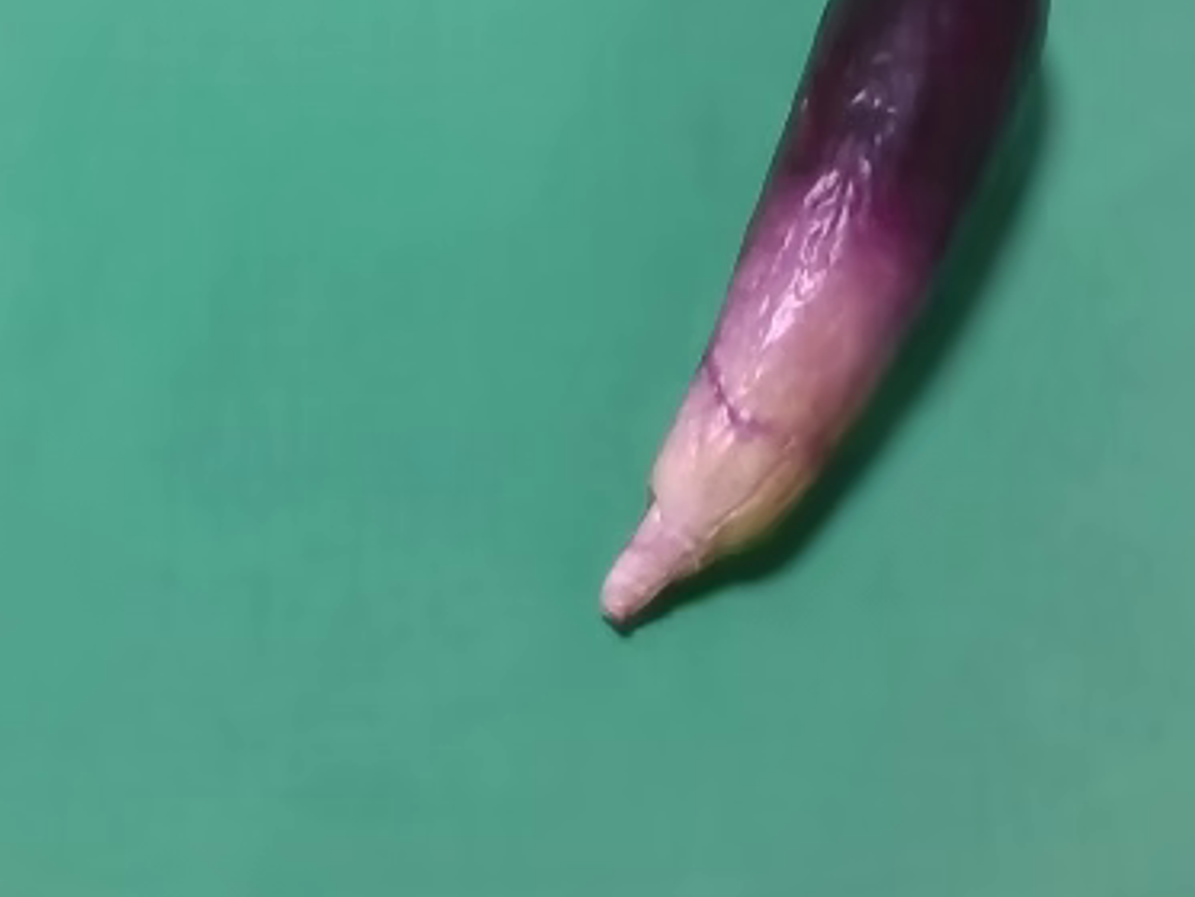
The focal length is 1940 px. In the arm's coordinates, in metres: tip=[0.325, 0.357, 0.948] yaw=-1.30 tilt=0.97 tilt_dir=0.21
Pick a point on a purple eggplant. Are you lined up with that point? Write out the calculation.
Purple eggplant: pixel (850, 225)
Where the gripper would land, going straight down: below the image
Offset right in the image ≈ 0.106 m
Offset up in the image ≈ 0.143 m
Image right, in the arm's axes = (cos(yaw), sin(yaw)) = (cos(-1.30), sin(-1.30)) = (0.267, -0.964)
Image up, in the arm's axes = (-sin(yaw), cos(yaw)) = (0.964, 0.267)
Move = offset right * image right + offset up * image up = 0.106 * (0.267, -0.964) + 0.143 * (0.964, 0.267) = (0.166, -0.064) m
New position = tip + move = (0.325, 0.357) + (0.166, -0.064) = (0.491, 0.293) m
Distance to move = sqrt(0.166^2 + (-0.064)^2) = 0.178 m
Lined up (within 0.02 m)? 0.178 >= 0.02, so no
